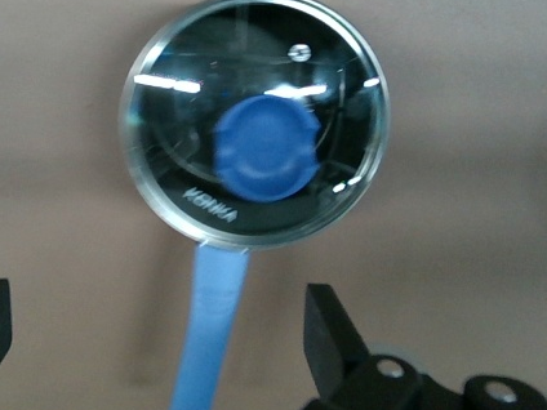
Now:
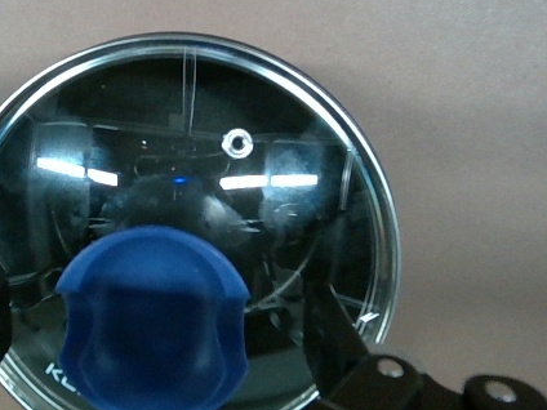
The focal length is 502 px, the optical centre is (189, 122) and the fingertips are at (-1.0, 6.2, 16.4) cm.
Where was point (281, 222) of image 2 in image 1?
[324, 98]
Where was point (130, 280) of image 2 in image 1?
[256, 123]
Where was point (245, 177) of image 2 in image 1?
[301, 74]
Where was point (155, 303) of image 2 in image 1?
[269, 135]
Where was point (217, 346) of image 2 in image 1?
[298, 157]
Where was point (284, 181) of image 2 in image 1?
[324, 75]
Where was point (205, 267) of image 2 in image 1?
[295, 114]
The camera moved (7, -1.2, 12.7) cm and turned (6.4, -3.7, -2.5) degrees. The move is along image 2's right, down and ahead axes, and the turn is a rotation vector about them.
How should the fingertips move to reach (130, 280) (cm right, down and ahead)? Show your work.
In image 1: (256, 123)
Lens distortion: small
Without the rotation = (256, 123) rotated by (-6.4, 3.7, 2.5) degrees = (289, 183)
Disparity in x = 289 - 130 = 159 px
Pixels from centre = 289 - 189 = 100 px
Depth = (focal length * move right - pixels from centre * move ahead) / disparity = (502 * 7 - 100 * 12.7) / 159 = (3514 - 1270) / 159 = 2244 / 159 = 14.1 cm
Right of the camera = (x - centre x) * depth / focal length = (130 - 189) * 14.1 / 502 = -1.7 cm
Down from the camera = (y - centre y) * depth / focal length = (280 - 122) * 14.1 / 502 = 4.4 cm
Offset = (right, down, depth) - fingertips = (-1.7, 4.4, 14.1) - (-1.0, 6.2, 16.4) = (-0.7, -1.8, -2.3) cm
Would the fingertips close on that exact spot? no
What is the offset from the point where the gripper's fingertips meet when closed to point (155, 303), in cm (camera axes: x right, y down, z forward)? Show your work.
In image 1: (269, 135)
Lens distortion: small
Without the rotation = (269, 135) rotated by (-6.4, 3.7, 2.5) degrees = (302, 196)
Disparity in x = 302 - 155 = 147 px
Pixels from centre = 302 - 189 = 113 px
Depth = (focal length * move right - pixels from centre * move ahead) / disparity = (502 * 7 - 113 * 12.7) / 147 = (3514 - 1435.1) / 147 = 2078.9 / 147 = 14.1 cm
Right of the camera = (x - centre x) * depth / focal length = (155 - 189) * 14.1 / 502 = -1.0 cm
Down from the camera = (y - centre y) * depth / focal length = (303 - 122) * 14.1 / 502 = 5.1 cm
Offset = (right, down, depth) - fingertips = (-1.0, 5.1, 14.1) - (-1.0, 6.2, 16.4) = (0.0, -1.1, -2.3) cm
Would the fingertips close on that exact spot? maybe
